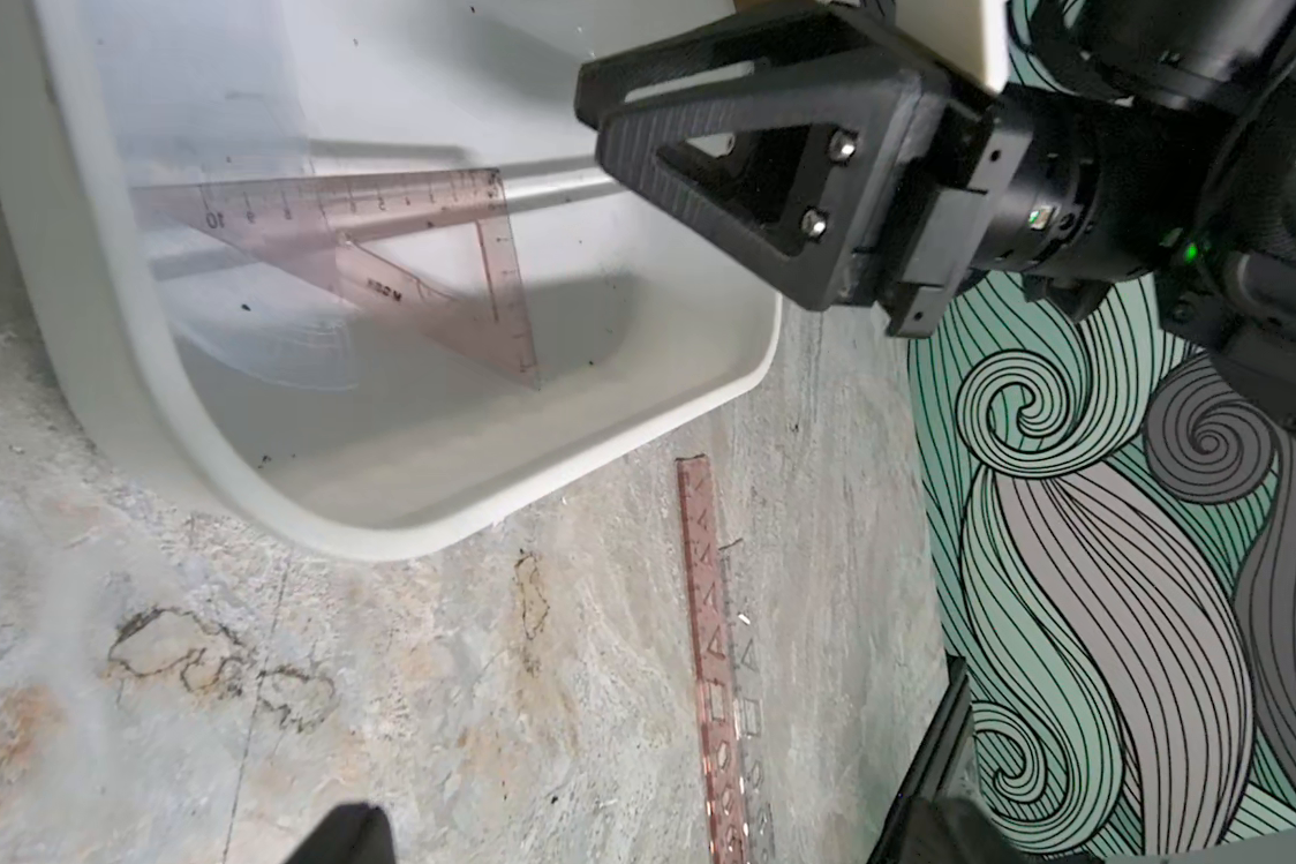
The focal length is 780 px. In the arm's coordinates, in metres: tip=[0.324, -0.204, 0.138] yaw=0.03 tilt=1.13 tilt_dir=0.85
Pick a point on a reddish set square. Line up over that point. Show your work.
Reddish set square: pixel (340, 210)
Spot straight below the gripper: (154, 745)
Gap right in the image ≈ 0.026 m
Gap up in the image ≈ 0.127 m
Image right, in the arm's axes = (cos(yaw), sin(yaw)) = (cos(0.03), sin(0.03)) = (1.000, 0.030)
Image up, in the arm's axes = (-sin(yaw), cos(yaw)) = (-0.030, 1.000)
Move = gap right * image right + gap up * image up = 0.026 * (1.000, 0.030) + 0.127 * (-0.030, 1.000) = (0.022, 0.128) m
New position = tip + move = (0.324, -0.204) + (0.022, 0.128) = (0.346, -0.076) m
Distance to move = sqrt(0.022^2 + 0.128^2) = 0.130 m
Lined up before moving (within 0.02 m)? 0.130 >= 0.02, so no
